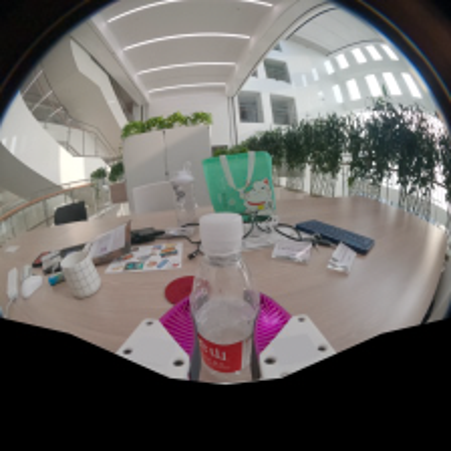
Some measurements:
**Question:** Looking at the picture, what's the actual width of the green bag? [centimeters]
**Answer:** 22.4 cm

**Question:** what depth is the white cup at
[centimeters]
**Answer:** 24.1 cm

